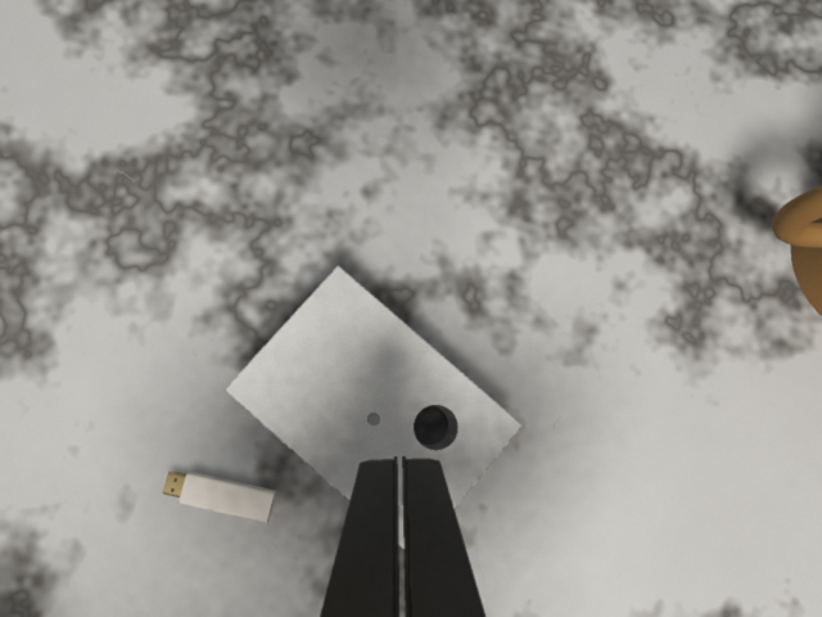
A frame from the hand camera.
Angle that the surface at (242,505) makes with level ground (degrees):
0 degrees
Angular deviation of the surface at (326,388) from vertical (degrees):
90 degrees
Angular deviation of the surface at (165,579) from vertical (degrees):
90 degrees
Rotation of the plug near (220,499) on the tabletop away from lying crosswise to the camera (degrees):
13 degrees
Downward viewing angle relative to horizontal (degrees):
80 degrees
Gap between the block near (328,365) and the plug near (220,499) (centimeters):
2 centimeters
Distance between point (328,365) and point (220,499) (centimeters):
6 centimeters
